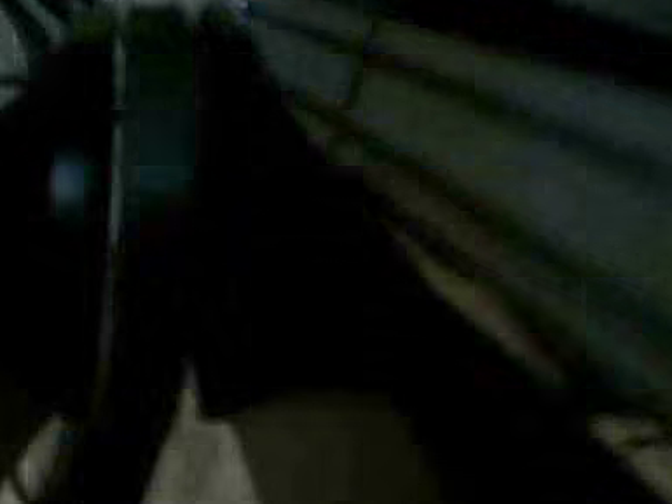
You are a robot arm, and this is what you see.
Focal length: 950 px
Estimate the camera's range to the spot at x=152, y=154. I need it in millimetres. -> 91
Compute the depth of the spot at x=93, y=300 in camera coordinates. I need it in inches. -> 3.7
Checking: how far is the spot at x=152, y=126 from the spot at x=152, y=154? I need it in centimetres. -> 0.3
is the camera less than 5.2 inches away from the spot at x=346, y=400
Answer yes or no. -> yes
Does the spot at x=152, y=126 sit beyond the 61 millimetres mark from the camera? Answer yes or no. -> yes
